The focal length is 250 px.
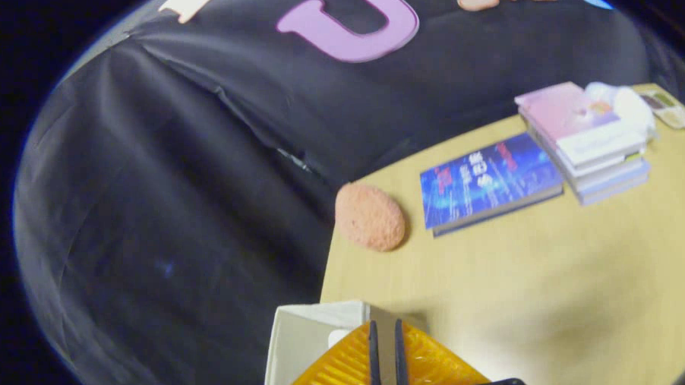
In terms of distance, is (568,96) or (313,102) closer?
(568,96)

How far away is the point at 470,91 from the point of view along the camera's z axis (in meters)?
0.589

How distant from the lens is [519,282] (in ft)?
0.921

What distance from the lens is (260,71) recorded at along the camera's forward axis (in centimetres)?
66.9

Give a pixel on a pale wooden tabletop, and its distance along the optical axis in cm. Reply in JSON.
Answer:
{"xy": [575, 282], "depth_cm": 21.2}

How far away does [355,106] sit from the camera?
717mm

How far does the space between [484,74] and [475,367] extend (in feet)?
2.508

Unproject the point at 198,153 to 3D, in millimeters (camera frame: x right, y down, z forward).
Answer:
(-435, -152, 655)

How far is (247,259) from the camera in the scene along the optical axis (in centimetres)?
63.7

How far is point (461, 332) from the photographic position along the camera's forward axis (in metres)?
0.296

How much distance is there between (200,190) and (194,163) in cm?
9.8

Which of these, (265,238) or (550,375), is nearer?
(550,375)

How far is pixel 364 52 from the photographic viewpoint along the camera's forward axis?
577mm

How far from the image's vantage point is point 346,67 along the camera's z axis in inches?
24.65

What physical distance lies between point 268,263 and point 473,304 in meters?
0.560

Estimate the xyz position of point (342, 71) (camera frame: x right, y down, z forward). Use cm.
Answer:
(-1.8, -40.2, 63.8)

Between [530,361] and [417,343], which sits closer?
[417,343]

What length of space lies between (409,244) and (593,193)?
0.376 meters
